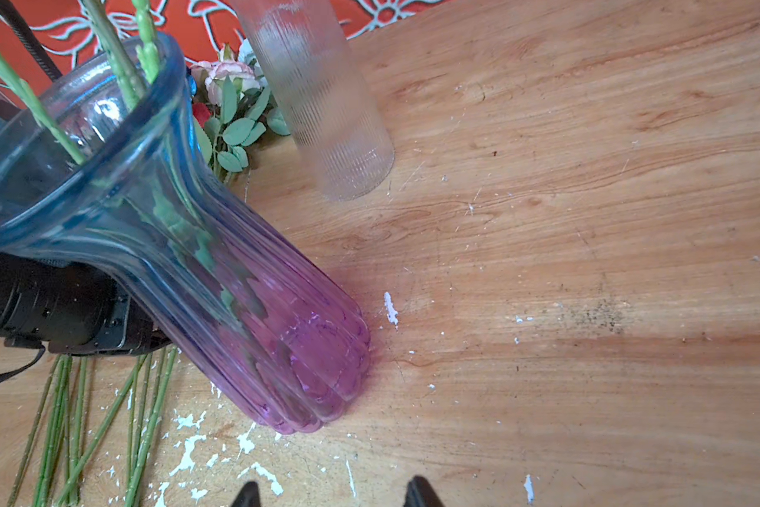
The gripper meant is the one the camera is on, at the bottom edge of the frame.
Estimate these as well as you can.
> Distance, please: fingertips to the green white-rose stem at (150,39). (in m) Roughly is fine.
0.15 meters
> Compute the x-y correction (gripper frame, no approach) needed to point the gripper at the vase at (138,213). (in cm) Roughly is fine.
left by 7 centimeters; up by 4 centimeters
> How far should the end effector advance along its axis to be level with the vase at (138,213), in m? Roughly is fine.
0.07 meters
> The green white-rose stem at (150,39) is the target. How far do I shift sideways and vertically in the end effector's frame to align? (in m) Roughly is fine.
left by 0.06 meters; up by 0.09 meters
